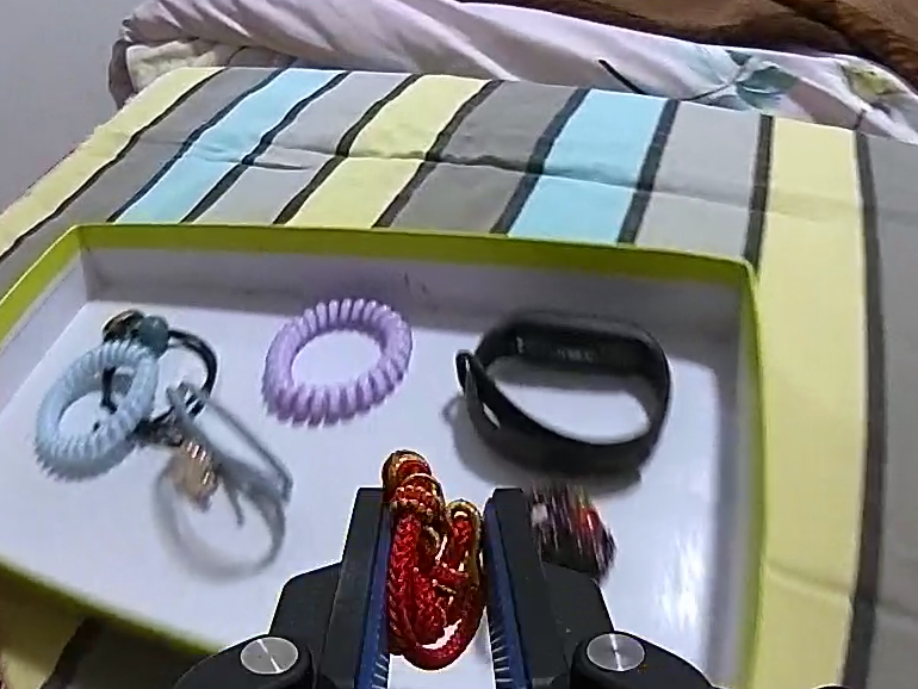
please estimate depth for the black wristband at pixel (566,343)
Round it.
The camera is 23 centimeters from the black wristband at pixel (566,343).
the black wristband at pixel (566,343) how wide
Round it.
It's about 7 centimeters across.
